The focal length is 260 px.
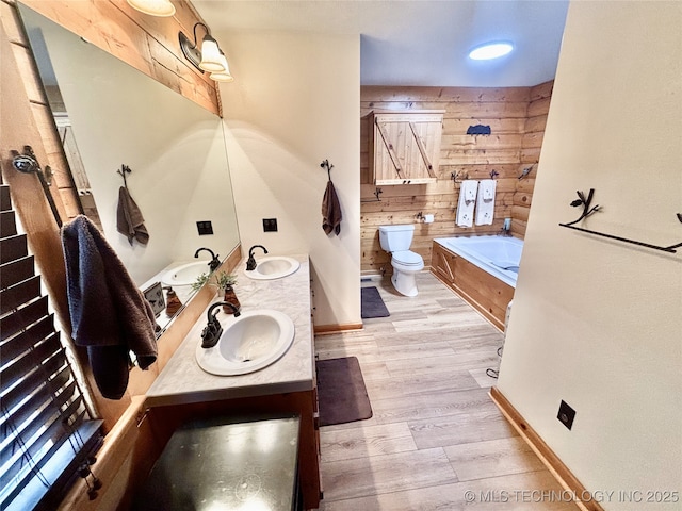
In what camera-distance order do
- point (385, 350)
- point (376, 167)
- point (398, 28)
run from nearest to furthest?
point (398, 28), point (385, 350), point (376, 167)

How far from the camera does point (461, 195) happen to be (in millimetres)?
3473

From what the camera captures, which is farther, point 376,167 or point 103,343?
point 376,167

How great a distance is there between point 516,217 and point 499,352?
227 cm

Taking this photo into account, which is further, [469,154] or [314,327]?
[469,154]

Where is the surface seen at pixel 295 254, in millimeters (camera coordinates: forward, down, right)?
(2309, -5, -398)

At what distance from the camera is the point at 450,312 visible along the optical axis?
2.84 metres

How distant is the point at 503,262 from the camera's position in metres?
3.45

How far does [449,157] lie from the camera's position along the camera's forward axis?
3406mm

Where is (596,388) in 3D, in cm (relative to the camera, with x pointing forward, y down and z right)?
(112, 57, 109)

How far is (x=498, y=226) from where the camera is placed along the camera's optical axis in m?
3.75

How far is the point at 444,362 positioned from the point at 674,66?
1961 millimetres

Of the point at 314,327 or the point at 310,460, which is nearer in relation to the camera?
the point at 310,460

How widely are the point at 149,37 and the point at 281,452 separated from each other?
1722mm

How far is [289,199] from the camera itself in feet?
7.09

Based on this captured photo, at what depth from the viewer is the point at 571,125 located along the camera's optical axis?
114 centimetres

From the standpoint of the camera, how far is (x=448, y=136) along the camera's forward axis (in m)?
3.33

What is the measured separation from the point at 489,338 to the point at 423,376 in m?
0.86

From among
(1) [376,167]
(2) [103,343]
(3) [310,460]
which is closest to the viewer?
(2) [103,343]

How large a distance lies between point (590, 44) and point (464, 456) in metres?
2.01

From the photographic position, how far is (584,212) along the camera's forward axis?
1105 millimetres

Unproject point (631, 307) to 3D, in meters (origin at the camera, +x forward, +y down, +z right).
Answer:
(0.98, 0.19, 1.08)

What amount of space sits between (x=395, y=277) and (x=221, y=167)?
229 cm
